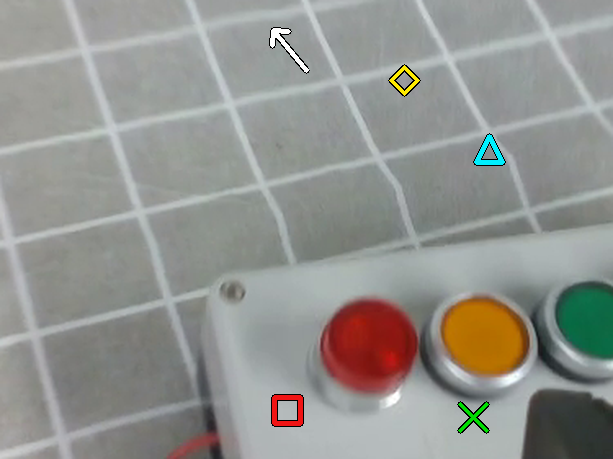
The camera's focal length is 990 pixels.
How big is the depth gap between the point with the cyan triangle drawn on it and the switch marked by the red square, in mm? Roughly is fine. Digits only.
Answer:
136
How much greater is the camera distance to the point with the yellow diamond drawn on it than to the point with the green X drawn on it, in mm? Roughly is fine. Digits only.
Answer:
143
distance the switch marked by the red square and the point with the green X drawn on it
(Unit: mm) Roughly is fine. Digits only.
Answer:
49
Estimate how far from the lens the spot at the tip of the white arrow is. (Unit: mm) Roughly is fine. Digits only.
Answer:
411
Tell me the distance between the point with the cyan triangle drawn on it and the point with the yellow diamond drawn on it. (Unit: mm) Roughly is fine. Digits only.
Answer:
44
